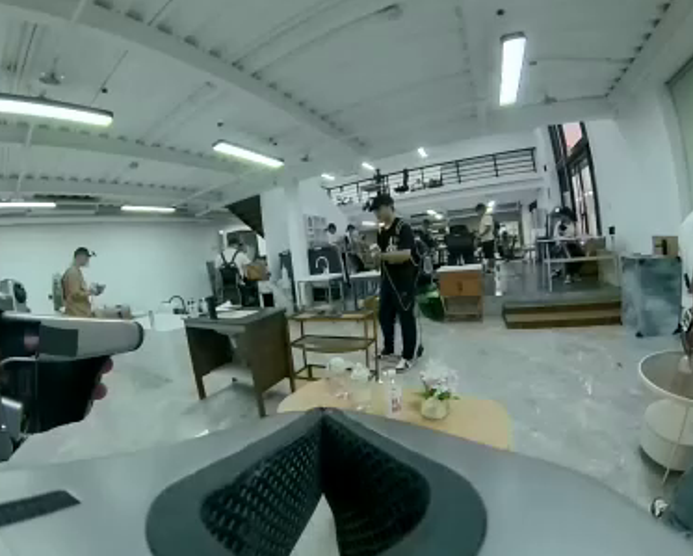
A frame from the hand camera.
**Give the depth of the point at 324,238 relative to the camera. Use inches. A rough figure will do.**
Approximately 225 in

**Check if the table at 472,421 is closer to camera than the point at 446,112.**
Yes

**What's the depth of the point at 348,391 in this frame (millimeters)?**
Approximately 1312 mm

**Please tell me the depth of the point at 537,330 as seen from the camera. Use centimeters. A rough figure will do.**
Approximately 298 cm

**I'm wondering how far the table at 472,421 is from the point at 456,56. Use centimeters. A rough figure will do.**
Approximately 298 cm

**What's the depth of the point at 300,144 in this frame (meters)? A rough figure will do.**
Approximately 3.92 m

